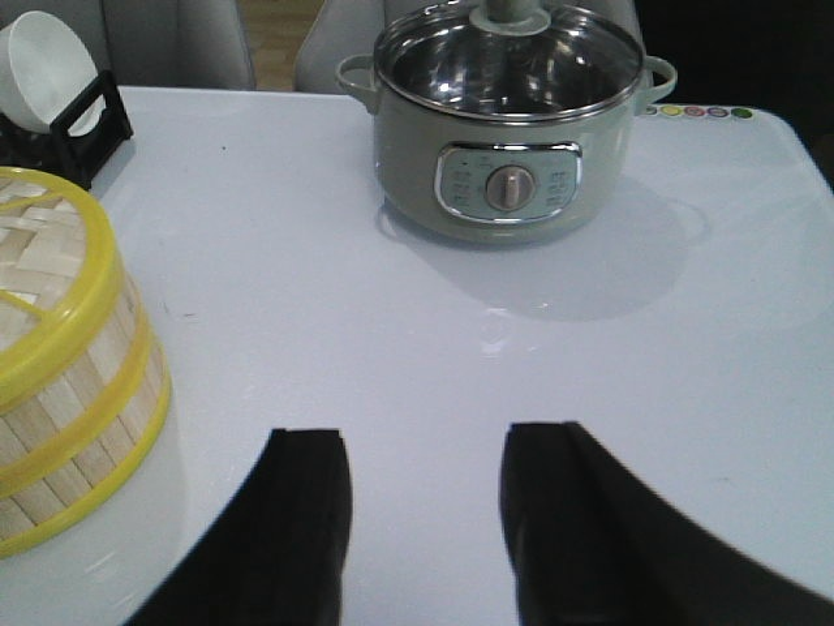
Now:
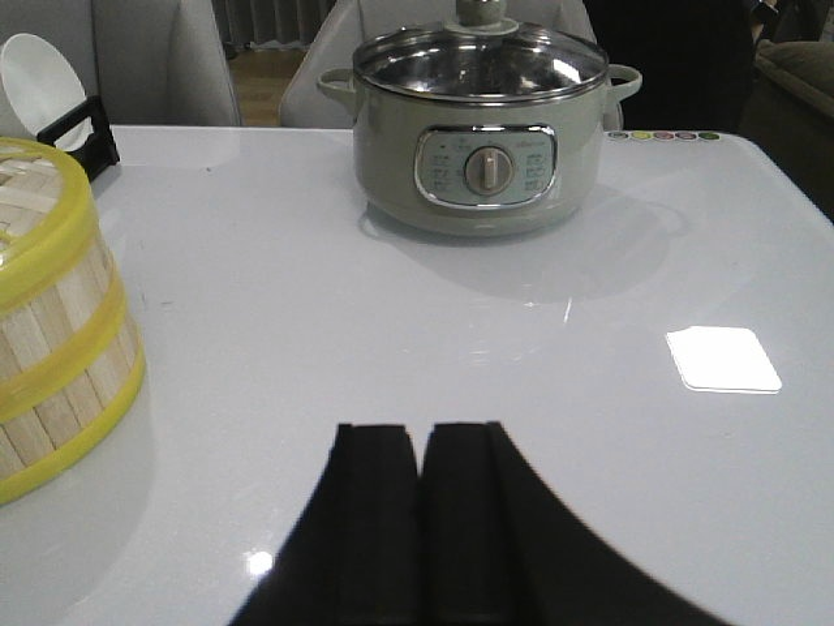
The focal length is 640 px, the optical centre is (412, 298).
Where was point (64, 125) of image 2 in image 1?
[76, 111]
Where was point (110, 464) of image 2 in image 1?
[144, 498]
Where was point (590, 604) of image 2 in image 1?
on the gripper
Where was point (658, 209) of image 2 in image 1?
[682, 208]
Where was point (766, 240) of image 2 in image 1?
[789, 250]
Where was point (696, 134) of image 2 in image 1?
[729, 111]
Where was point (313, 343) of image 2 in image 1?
[332, 365]
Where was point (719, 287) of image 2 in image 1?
[736, 308]
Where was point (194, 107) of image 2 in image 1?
[206, 60]
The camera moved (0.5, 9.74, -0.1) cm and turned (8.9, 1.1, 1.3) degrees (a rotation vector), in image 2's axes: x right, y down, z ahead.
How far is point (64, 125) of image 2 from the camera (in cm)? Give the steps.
In image 1: (76, 111)
Lens distortion: small
Without the rotation = (76, 111) rotated by (-8.9, -1.1, -1.3) degrees = (68, 221)
Parallax in y = 221 − 125 = 96 px
Pixels from centre = 221 − 298 = -77 px
Depth = (focal length × move down − pixels from centre × move ahead) / parallax = (640 × 9.74 − (-77) × (-0.1)) / 96 = (6233.6 − 7.7) / 96 = 6225.9 / 96 = 64.9 cm
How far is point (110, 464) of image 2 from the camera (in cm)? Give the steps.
In image 1: (144, 498)
Lens distortion: small
Without the rotation = (144, 498) rotated by (-8.9, -1.1, -1.3) degrees = (117, 623)
Parallax in y = 623 − 464 = 159 px
Pixels from centre = 623 − 298 = 325 px
Depth = (focal length × move down − pixels from centre × move ahead) / parallax = (640 × 9.74 − 325 × (-0.1)) / 159 = (6233.6 − (-32.5)) / 159 = 6266.1 / 159 = 39.4 cm
